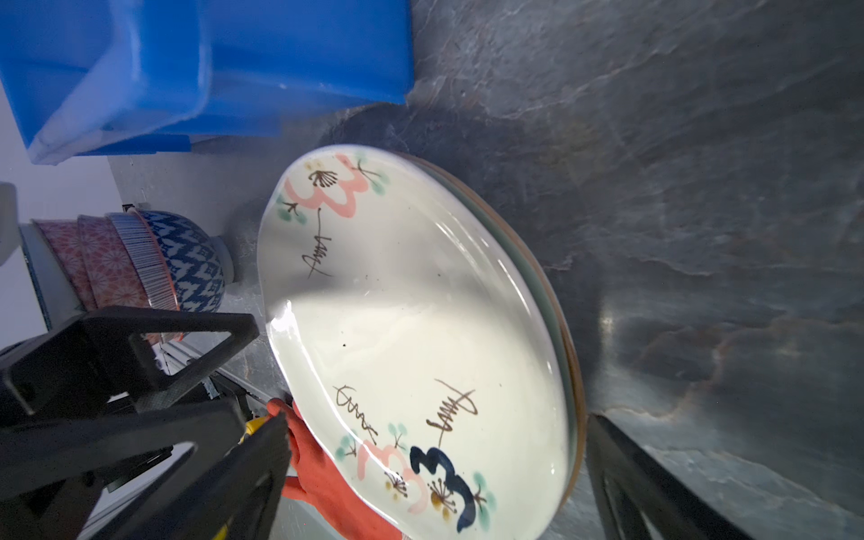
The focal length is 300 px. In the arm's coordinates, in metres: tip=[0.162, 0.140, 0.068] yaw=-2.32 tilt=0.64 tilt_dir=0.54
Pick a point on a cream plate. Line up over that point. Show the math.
Cream plate: pixel (409, 334)
Spot straight below the gripper: (487, 369)
Offset right in the image ≈ -0.045 m
Offset up in the image ≈ -0.002 m
Image right, in the arm's axes = (cos(yaw), sin(yaw)) = (cos(-2.32), sin(-2.32)) = (-0.681, -0.732)
Image up, in the arm's axes = (-sin(yaw), cos(yaw)) = (0.732, -0.681)
Move = offset right × image right + offset up × image up = -0.045 × (-0.681, -0.732) + (-0.002) × (0.732, -0.681) = (0.029, 0.034) m
Target = tip + move = (0.162, 0.140) + (0.029, 0.034) = (0.191, 0.174) m
Length of the move = √(0.029² + 0.034²) = 0.045 m
Lined up already (within 0.02 m)? 0.045 ≥ 0.02, so no
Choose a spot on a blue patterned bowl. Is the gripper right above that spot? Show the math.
Blue patterned bowl: pixel (190, 254)
Spot straight below the gripper: (487, 369)
Offset right in the image ≈ -0.268 m
Offset up in the image ≈ 0.005 m
Image right, in the arm's axes = (cos(yaw), sin(yaw)) = (cos(-2.32), sin(-2.32)) = (-0.681, -0.732)
Image up, in the arm's axes = (-sin(yaw), cos(yaw)) = (0.732, -0.681)
Move = offset right × image right + offset up × image up = -0.268 × (-0.681, -0.732) + 0.005 × (0.732, -0.681) = (0.186, 0.193) m
Target = tip + move = (0.162, 0.140) + (0.186, 0.193) = (0.348, 0.333) m
Length of the move = √(0.186² + 0.193²) = 0.268 m
Lined up (within 0.02 m)? 0.268 ≥ 0.02, so no
